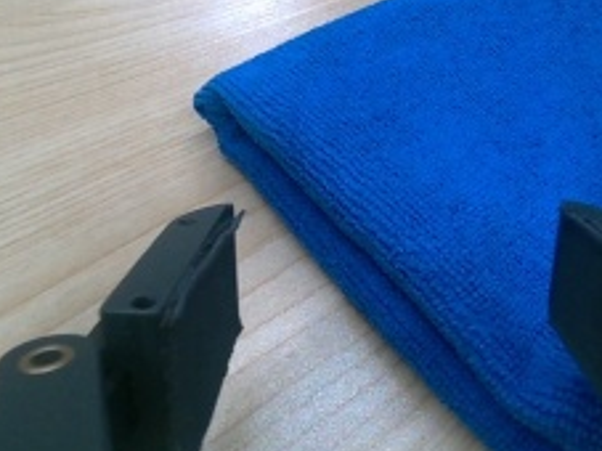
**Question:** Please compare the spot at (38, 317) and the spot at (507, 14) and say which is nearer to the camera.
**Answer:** the spot at (38, 317)

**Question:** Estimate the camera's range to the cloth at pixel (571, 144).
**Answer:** roughly 152 millimeters

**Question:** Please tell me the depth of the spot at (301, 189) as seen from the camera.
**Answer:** roughly 146 millimeters

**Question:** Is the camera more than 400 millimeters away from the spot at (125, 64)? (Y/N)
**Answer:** N

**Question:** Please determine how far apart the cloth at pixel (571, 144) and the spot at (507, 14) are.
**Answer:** roughly 51 millimeters

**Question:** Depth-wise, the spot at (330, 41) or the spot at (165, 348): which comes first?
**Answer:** the spot at (165, 348)

